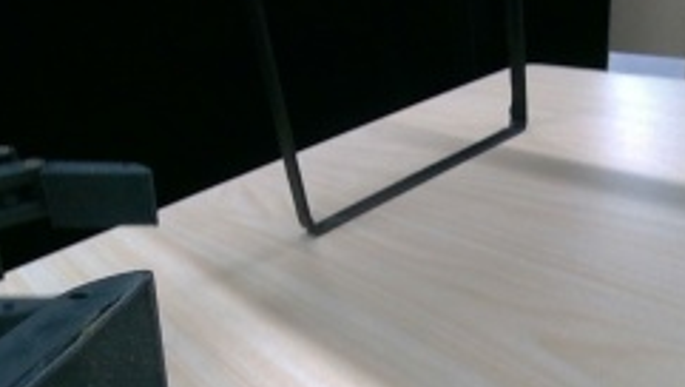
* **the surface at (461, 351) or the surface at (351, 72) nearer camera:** the surface at (461, 351)
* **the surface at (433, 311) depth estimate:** 27 centimeters
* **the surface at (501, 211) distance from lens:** 34 centimeters
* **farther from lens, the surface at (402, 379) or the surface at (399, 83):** the surface at (399, 83)
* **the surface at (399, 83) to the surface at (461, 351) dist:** 98 centimeters
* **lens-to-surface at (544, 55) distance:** 130 centimeters
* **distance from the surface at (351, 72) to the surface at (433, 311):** 96 centimeters
